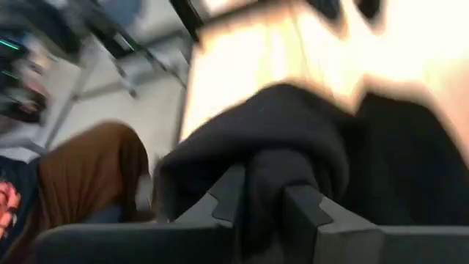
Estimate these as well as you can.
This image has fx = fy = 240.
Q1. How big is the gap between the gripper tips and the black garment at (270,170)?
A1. 1.8 cm away.

